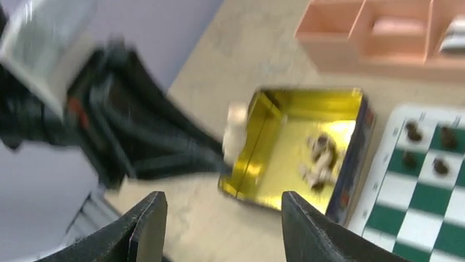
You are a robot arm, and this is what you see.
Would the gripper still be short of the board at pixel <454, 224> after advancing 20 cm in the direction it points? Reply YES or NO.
NO

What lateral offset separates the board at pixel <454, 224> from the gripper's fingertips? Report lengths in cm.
right 23.9

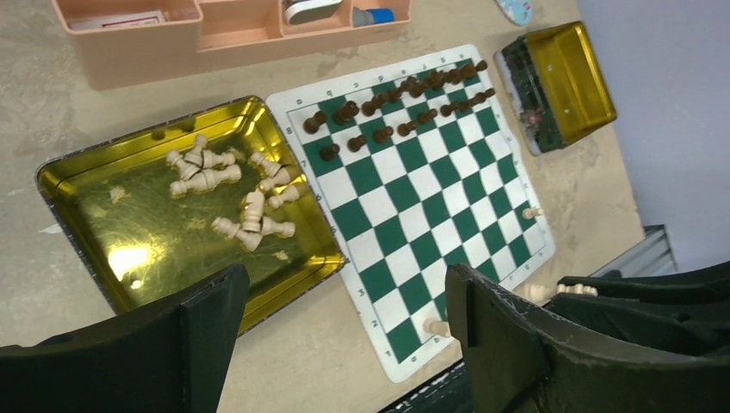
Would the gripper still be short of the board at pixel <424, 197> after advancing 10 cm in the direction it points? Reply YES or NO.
YES

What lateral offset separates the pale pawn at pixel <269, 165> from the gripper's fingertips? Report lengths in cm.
left 8.6

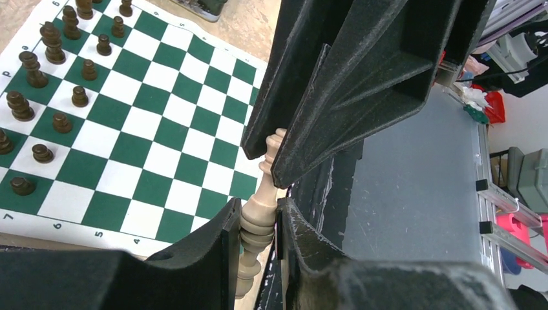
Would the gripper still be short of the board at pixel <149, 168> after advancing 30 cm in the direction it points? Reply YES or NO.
NO

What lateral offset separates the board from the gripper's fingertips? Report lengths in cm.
left 14.5

